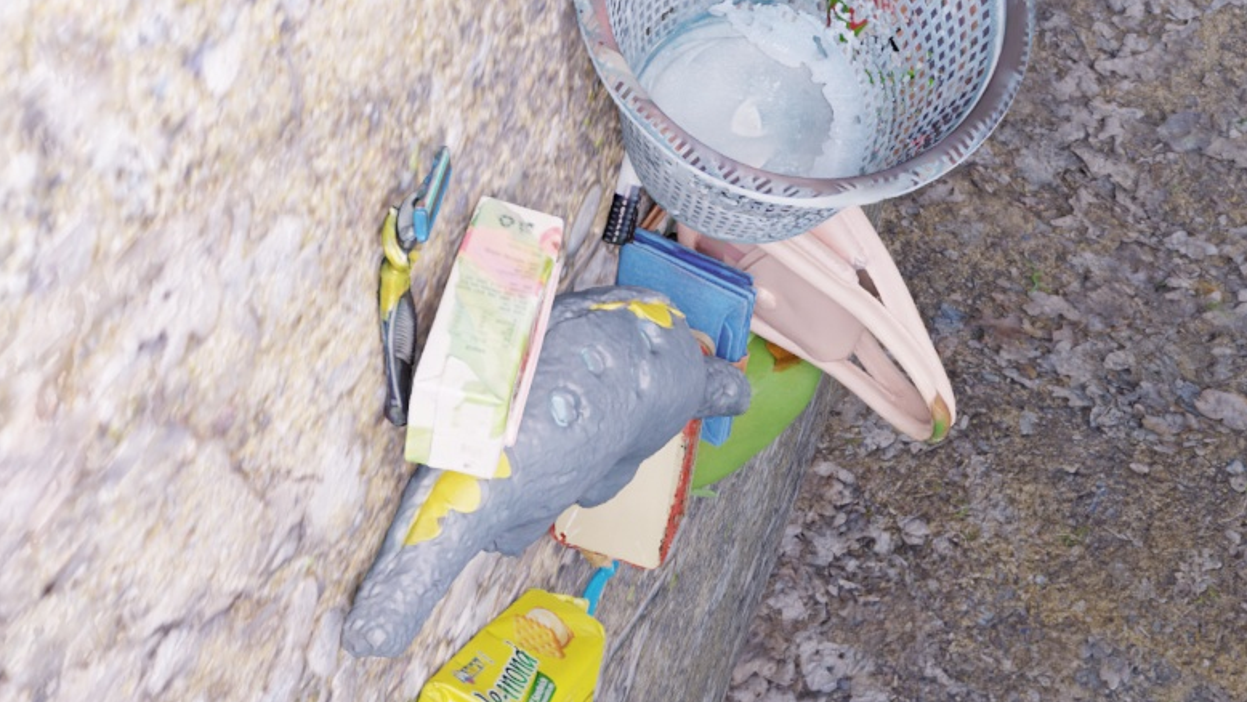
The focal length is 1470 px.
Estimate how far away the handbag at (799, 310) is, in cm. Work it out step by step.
Endpoints: (678, 226), (954, 422)
Actual size ≈ 23.1 cm
Size in pixels = sqrt((954 - 678)^2 + (422 - 226)^2) = 339 px
Distance from the camera = focal length * actual size / size in pixels = 1470 * 23.1 / 339 = 100.2 cm
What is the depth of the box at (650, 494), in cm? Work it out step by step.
Endpoints: (552, 536), (700, 426)
Actual size ≈ 12.2 cm
Size in pixels = sqrt((700 - 552)^2 + (536 - 426)^2) = 184 px
Distance from the camera = focal length * actual size / size in pixels = 1470 * 12.2 / 184 = 97.5 cm
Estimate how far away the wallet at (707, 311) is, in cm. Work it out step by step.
Endpoints: (623, 245), (729, 437)
Actual size ≈ 14.8 cm
Size in pixels = sqrt((729 - 623)^2 + (437 - 245)^2) = 219 px
Distance from the camera = focal length * actual size / size in pixels = 1470 * 14.8 / 219 = 99.3 cm
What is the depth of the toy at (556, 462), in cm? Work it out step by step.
Endpoints: (342, 643), (735, 366)
Actual size ≈ 25.0 cm
Size in pixels = sqrt((735 - 342)^2 + (643 - 366)^2) = 481 px
Distance from the camera = focal length * actual size / size in pixels = 1470 * 25.0 / 481 = 76.4 cm
